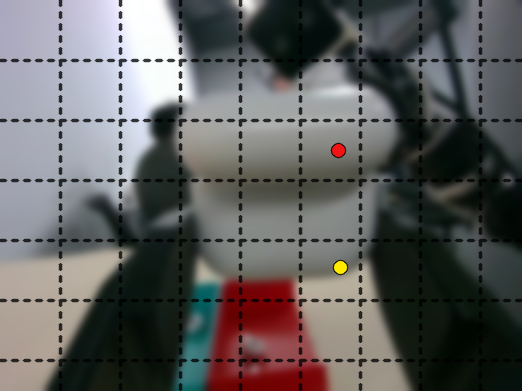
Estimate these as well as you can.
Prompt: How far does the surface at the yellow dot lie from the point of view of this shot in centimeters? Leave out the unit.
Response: 8.7

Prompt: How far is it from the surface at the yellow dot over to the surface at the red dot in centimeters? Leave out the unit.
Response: 3.3

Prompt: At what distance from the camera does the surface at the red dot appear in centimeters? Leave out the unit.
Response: 7.3

